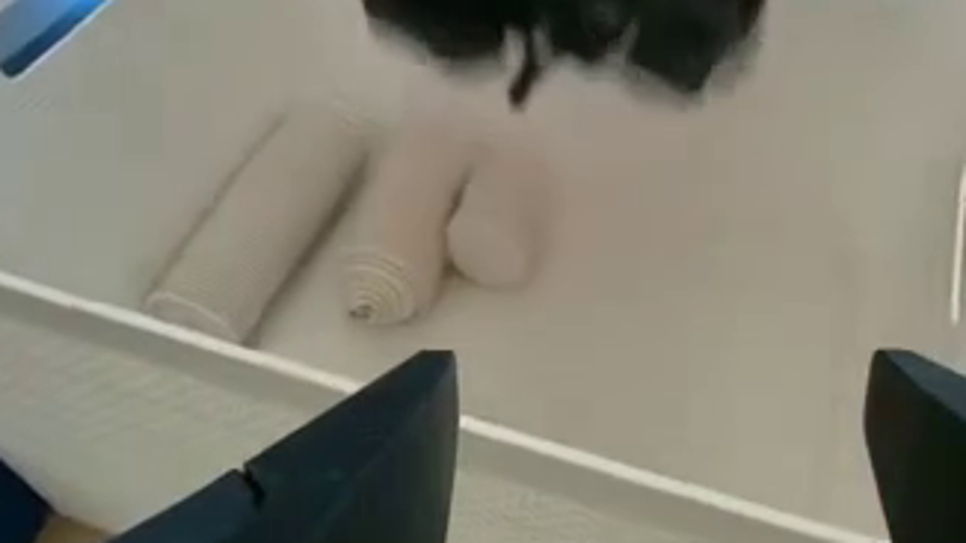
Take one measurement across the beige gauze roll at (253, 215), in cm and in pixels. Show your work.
True size ≈ 5.4 cm
Edges: (224, 195), (306, 253)
Size in pixels = √((306 - 224)² + (253 - 195)²) = 100 px
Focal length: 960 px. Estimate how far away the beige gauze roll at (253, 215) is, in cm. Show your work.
Distance from the camera = focal length × true size / size in pixels = 960 × 5.4 / 100 = 51.8 cm
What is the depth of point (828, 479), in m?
0.439
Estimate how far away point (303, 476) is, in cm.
7.4
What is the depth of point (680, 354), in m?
0.481
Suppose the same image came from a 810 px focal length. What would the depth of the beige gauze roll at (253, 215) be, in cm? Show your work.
Distance from the camera = focal length × true size / size in pixels = 810 × 5.4 / 100 = 43.7 cm
